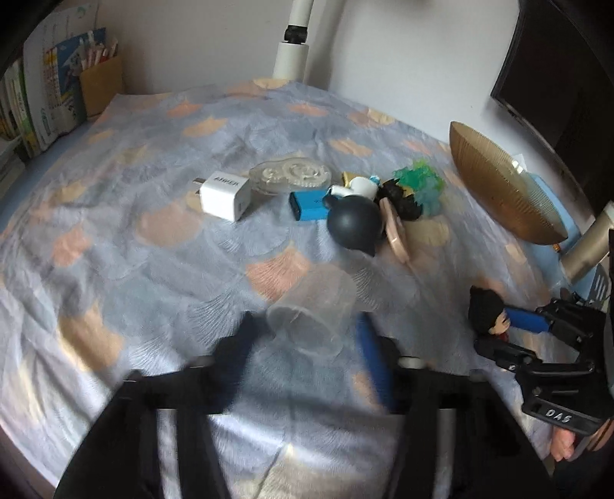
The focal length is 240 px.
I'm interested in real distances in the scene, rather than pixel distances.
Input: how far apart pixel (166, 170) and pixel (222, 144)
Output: 6.7 centimeters
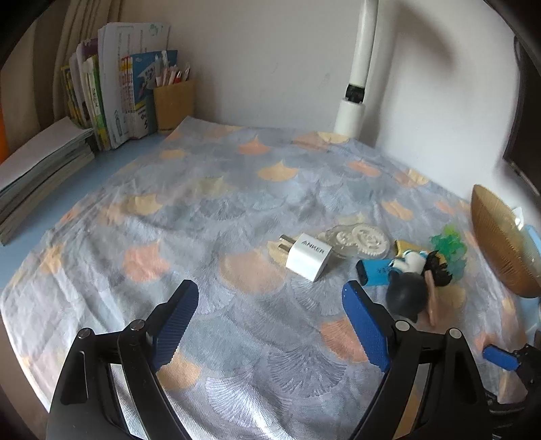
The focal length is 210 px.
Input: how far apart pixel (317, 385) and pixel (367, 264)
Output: 11.3 centimeters
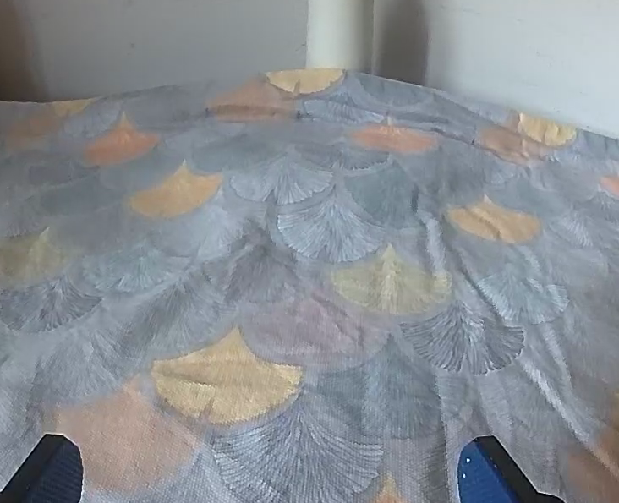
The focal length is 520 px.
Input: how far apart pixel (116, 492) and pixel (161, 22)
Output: 39.9 centimeters
